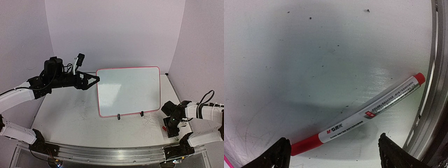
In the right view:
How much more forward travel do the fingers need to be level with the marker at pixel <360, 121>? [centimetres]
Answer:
1.3 centimetres
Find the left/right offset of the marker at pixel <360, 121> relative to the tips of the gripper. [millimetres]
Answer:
21 millimetres right
